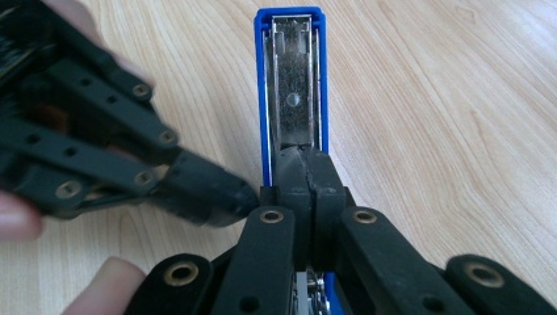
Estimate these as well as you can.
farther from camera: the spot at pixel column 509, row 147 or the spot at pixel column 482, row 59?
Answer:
spot at pixel column 482, row 59
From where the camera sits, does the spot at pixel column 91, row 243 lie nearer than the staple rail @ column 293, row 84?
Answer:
No.
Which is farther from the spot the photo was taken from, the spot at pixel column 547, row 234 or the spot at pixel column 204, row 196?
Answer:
spot at pixel column 547, row 234
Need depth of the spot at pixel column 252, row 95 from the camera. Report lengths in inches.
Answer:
7.6
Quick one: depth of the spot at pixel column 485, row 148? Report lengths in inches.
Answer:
6.9
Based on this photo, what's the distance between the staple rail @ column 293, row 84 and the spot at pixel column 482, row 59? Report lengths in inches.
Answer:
7.1
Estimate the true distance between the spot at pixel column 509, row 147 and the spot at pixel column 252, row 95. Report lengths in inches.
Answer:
6.5
